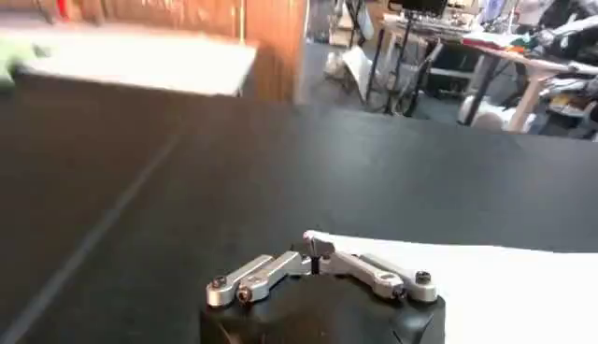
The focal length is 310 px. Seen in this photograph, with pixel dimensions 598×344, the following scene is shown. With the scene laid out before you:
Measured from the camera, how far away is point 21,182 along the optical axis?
290mm

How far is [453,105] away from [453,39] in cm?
176.3

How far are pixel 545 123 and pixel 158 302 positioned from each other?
3.675m

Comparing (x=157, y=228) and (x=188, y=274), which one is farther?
(x=157, y=228)

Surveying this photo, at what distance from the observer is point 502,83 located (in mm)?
2920

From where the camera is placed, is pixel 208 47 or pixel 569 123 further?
pixel 569 123

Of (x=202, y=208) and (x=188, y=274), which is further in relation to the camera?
(x=202, y=208)

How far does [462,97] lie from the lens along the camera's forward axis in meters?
3.725

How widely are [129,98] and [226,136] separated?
0.192m

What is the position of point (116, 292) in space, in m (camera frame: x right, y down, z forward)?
(-0.123, 0.081, 0.208)

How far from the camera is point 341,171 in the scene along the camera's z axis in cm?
37.3

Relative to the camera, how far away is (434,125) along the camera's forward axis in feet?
1.742

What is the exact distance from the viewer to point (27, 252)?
0.227 metres

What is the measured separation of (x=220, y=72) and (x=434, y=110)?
3104 mm

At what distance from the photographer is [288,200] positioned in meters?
0.314

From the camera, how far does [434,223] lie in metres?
0.307

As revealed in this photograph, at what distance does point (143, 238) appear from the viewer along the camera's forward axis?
250 millimetres

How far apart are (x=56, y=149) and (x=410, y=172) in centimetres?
41.6

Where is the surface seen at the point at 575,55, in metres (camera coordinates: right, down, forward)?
(2.145, -0.901, 2.371)

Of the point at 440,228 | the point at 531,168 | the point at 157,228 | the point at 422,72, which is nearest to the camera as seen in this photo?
the point at 157,228

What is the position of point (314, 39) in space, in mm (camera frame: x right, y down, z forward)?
(348, -2610, 6051)

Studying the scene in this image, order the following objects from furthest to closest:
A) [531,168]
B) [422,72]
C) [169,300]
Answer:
[422,72] → [531,168] → [169,300]

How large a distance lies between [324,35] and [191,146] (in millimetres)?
6221
